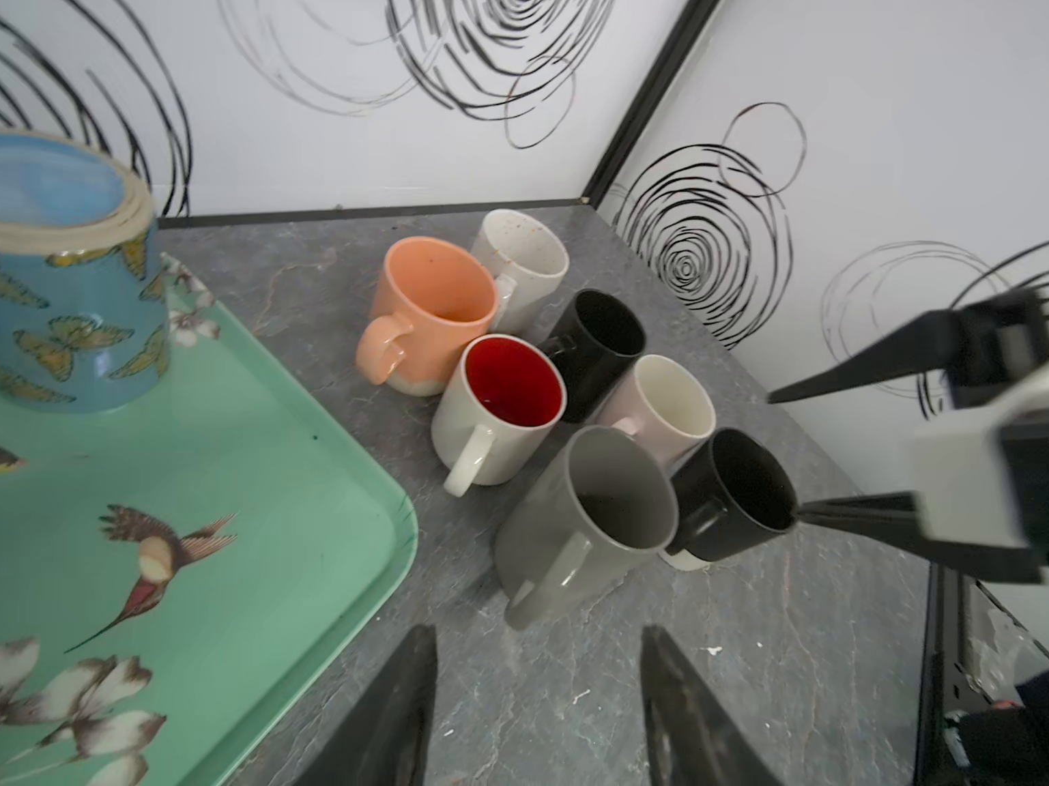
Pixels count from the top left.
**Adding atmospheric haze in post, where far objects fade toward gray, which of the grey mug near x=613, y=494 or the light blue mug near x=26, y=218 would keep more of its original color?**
the light blue mug

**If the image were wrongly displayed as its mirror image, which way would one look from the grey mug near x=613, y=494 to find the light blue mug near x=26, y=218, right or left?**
right

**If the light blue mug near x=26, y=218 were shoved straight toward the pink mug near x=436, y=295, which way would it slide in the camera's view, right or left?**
right

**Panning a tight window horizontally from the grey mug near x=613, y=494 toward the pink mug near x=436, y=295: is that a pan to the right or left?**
left

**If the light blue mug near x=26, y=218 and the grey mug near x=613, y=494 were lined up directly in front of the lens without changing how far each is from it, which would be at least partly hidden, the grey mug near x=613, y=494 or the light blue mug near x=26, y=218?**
the grey mug

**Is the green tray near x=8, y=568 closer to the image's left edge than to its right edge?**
yes

